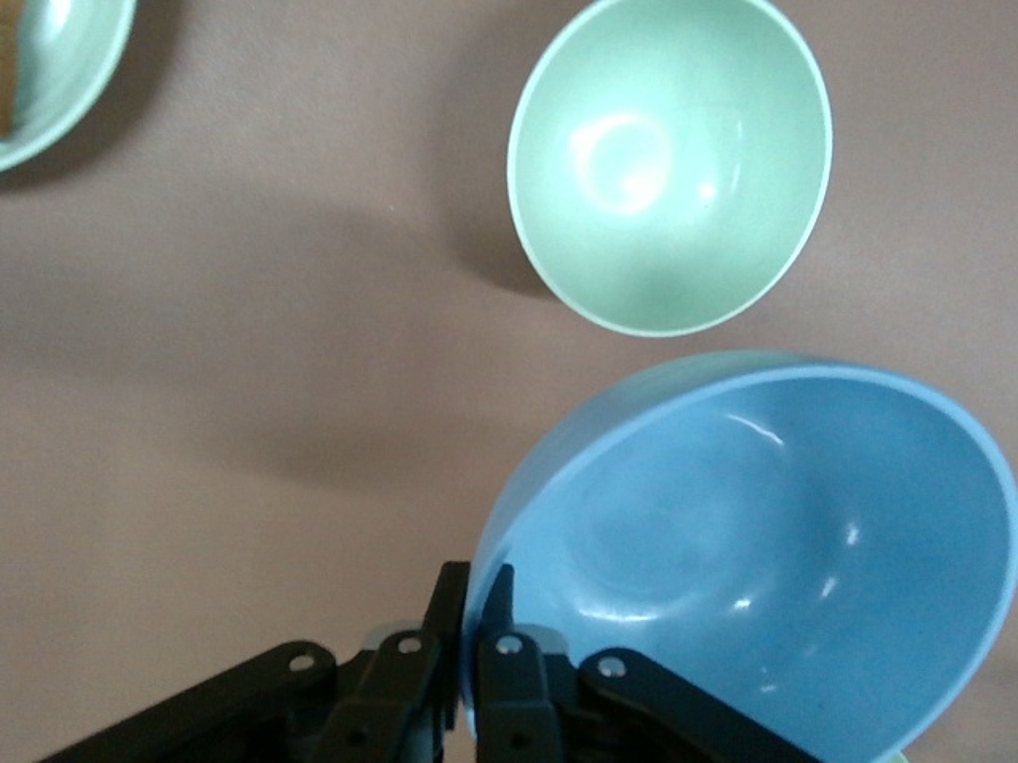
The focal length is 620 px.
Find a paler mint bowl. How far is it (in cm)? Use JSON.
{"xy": [668, 161], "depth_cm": 28.9}
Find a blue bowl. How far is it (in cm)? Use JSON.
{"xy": [765, 541], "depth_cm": 18.4}
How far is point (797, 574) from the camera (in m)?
0.18
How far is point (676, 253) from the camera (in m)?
0.29
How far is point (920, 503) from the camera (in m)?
0.15
